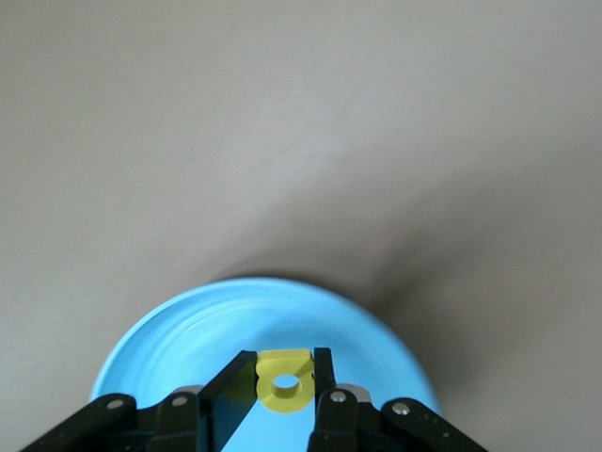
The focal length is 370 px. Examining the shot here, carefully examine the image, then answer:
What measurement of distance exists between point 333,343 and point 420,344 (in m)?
0.052

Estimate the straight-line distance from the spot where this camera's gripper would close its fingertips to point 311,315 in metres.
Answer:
0.043

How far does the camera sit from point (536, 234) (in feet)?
0.658

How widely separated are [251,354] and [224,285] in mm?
50

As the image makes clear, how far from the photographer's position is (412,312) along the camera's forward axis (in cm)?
21.0

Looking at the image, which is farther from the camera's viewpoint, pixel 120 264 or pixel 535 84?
pixel 120 264

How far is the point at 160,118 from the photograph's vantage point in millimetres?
208

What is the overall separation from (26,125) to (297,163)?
163 mm

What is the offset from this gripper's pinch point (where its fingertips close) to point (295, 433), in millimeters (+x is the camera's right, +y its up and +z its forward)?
(6, -58, 50)

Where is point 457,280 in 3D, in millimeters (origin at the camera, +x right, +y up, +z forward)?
(87, -28, 206)

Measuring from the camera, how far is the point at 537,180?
0.649 ft

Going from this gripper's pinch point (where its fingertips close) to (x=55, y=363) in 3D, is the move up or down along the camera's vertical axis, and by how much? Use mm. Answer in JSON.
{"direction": "down", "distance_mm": 22}

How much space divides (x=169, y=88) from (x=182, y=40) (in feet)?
0.091

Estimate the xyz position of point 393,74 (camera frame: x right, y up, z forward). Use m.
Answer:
(0.049, 0.084, 0.197)

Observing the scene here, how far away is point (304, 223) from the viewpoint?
20.9cm

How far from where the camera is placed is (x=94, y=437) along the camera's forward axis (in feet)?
0.317

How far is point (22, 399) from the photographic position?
232 mm

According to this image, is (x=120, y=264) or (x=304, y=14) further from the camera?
(x=120, y=264)

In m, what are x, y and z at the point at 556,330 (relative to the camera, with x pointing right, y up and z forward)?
(0.143, -0.057, 0.205)

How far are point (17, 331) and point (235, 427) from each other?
0.603 feet

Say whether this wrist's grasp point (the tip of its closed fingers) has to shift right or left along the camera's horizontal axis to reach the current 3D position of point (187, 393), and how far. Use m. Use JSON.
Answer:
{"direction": "left", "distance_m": 0.027}

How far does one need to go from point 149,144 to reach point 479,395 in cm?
24.2

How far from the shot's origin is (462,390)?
0.212 m

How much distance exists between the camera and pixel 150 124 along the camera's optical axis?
0.686ft
